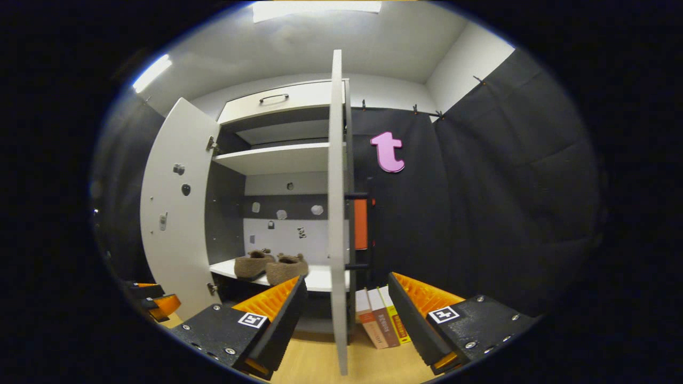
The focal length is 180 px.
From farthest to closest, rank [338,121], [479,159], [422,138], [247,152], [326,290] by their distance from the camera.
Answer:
[422,138] > [479,159] > [247,152] > [326,290] > [338,121]

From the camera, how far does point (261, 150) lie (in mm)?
497

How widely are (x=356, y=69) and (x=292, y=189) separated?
1934 millimetres

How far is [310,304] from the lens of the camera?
1.825 ft

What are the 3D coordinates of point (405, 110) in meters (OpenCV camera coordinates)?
(0.430, -0.665, 0.974)

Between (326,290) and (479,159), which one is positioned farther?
(479,159)

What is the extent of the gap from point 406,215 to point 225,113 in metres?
1.005

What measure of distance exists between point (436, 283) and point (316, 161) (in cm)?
90.2

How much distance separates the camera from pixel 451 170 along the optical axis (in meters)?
0.812

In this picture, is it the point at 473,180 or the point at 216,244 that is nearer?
the point at 216,244

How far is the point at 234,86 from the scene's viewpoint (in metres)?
1.585

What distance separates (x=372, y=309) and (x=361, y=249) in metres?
0.435

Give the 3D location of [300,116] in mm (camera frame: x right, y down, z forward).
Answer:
(-154, -334, 553)

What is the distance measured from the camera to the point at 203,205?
17.71 inches

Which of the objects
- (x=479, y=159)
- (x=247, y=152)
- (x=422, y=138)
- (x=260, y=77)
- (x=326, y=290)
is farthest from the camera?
(x=260, y=77)

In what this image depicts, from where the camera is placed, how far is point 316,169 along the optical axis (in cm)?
72.0

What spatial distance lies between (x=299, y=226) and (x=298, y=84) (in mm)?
693

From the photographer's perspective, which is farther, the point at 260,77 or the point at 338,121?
the point at 260,77

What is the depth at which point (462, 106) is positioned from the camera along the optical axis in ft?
2.276

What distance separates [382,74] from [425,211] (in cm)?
199.8

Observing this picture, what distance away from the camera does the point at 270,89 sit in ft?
1.717

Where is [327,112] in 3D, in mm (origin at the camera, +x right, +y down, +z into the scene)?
(-53, -337, 534)

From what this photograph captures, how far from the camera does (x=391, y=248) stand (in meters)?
0.778
